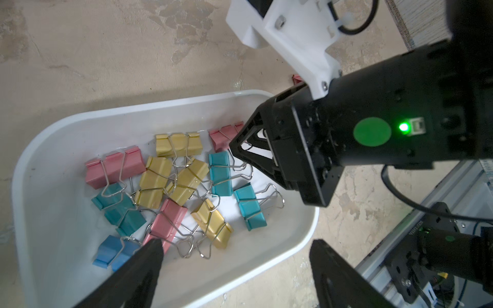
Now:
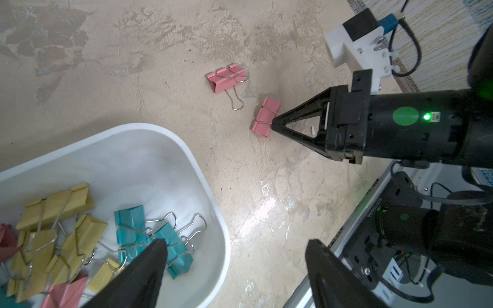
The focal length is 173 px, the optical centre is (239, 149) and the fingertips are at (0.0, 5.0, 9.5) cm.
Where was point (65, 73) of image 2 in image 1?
[193, 47]
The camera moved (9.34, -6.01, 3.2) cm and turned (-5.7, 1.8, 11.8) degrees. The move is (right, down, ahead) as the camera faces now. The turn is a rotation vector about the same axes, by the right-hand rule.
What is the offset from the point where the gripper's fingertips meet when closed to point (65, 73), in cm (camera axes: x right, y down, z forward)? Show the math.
Same point in image 1: (193, 47)
Lens distortion: small
Corrected for the turn = (193, 47) rotated by (5.7, -1.8, -11.8) degrees = (161, 34)
Shift in x = 161 - 65 = 96 px
Pixels from centre = 161 - 239 = -78 px
Depth = (focal length × move right - pixels from centre × move ahead) / shift = (173 × 9.34 - (-78) × 3.2) / 96 = (1615.82 - (-249.6)) / 96 = 1865.42 / 96 = 19.4 cm
Right of the camera ≈ -19.6 cm
Down from the camera ≈ -8.1 cm
Offset = (right, down, depth) - fingertips = (-19.6, -8.1, 19.4) - (0.0, 5.0, 9.5) = (-19.6, -13.1, 9.9) cm
Between the fingers? no
